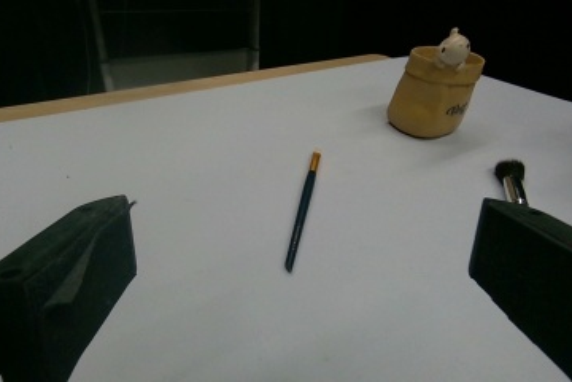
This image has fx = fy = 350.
The width across the small figurine works out to 3 centimetres.
